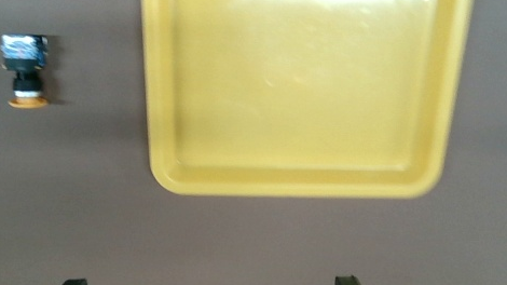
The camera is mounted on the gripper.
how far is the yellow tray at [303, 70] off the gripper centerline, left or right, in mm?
85 to the right
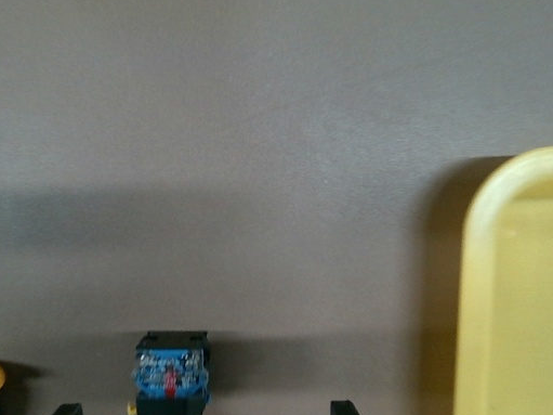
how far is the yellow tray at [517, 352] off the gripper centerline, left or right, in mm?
163 to the right
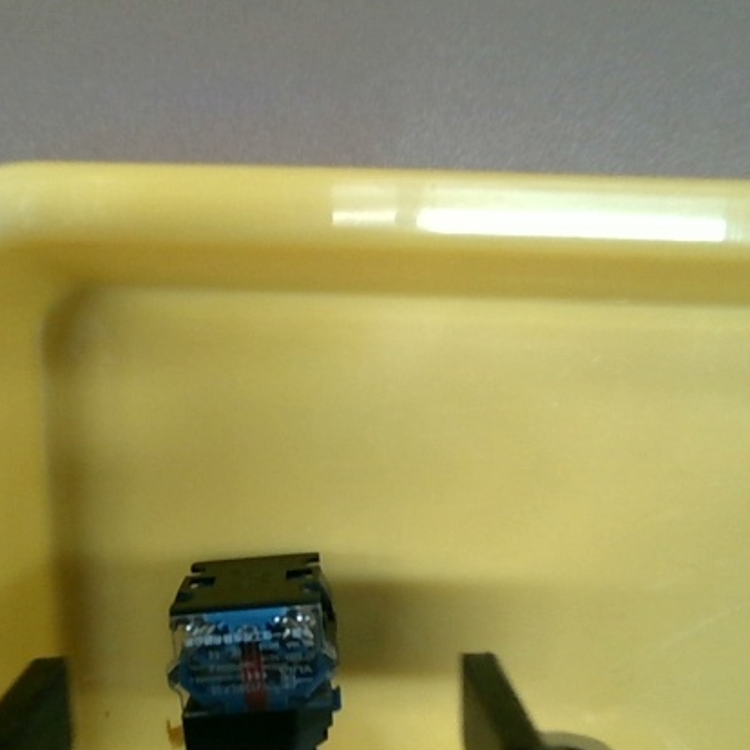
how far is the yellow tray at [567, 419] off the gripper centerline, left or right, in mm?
72 to the right
